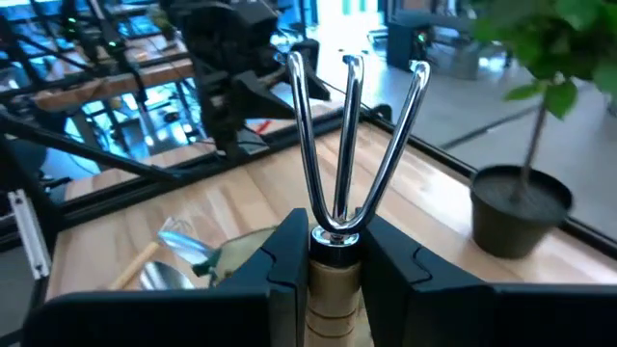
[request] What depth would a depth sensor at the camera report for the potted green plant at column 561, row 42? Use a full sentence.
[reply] The distance between the lens and the potted green plant at column 561, row 42 is 23.7 centimeters.
